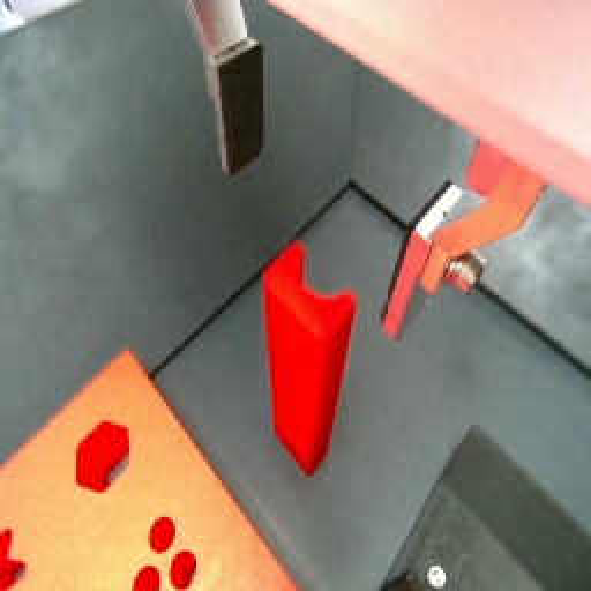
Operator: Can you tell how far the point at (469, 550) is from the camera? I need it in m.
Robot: 0.242 m.
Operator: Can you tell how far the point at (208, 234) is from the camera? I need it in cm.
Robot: 32.2 cm.
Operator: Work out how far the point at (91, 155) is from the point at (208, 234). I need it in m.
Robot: 0.101 m.
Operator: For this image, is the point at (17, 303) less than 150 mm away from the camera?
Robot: Nope.
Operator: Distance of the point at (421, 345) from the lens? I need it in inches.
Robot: 12.7 in.
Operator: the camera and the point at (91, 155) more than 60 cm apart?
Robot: Nope.
